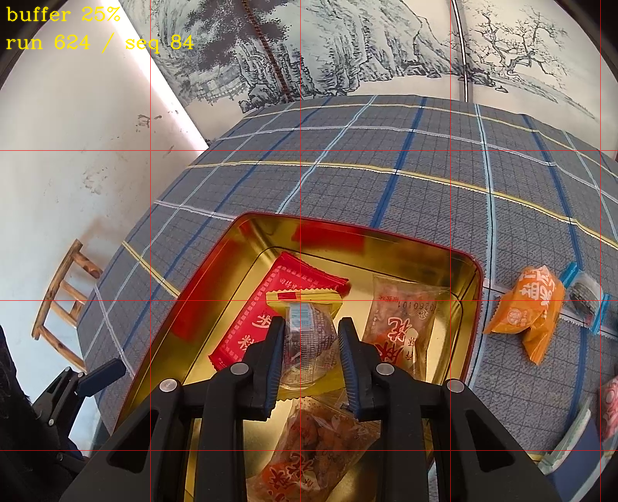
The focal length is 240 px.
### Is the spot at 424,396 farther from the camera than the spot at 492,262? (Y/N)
N

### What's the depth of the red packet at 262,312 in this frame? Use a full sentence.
The red packet at 262,312 is at a depth of 6.5 inches.

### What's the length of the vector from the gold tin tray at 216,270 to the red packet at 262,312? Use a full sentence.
Measured point to point, the gold tin tray at 216,270 and the red packet at 262,312 are 1.9 inches apart.

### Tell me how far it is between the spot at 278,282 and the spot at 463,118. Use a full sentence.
The estimated distance from the spot at 463,118 to the spot at 278,282 is 14.7 inches.

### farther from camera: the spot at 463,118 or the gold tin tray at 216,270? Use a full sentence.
Of the spot at 463,118 and the gold tin tray at 216,270, the one sitting further away is the spot at 463,118.

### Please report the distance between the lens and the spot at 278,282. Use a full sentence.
In this image, the depth of the spot at 278,282 is roughly 7.0 inches.

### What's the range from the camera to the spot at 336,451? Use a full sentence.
The camera sees the spot at 336,451 at a depth of 3.7 inches.

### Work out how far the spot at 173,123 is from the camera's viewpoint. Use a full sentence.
The camera is separated from the spot at 173,123 by 31.0 inches.

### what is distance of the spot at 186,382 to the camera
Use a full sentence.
The scene depth at the spot at 186,382 is 6.4 inches.

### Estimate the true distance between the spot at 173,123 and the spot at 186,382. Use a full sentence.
Measured point to point, the spot at 173,123 and the spot at 186,382 are 42.1 inches apart.

